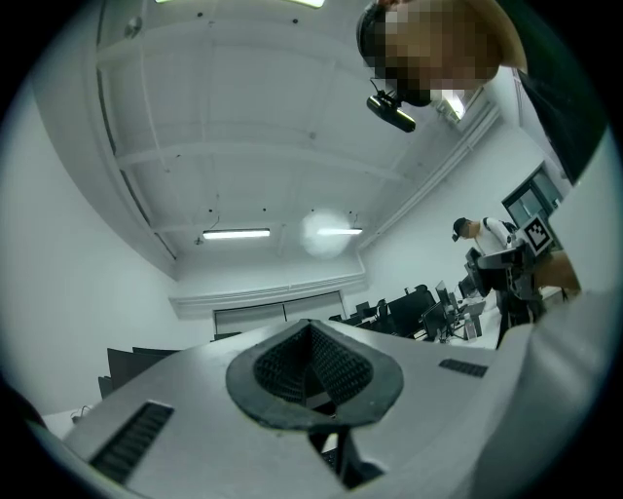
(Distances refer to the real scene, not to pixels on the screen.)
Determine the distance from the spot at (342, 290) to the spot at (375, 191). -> 3.03 meters.
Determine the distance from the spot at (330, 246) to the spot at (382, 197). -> 2.11 meters.
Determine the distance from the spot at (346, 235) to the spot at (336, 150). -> 2.95 meters.
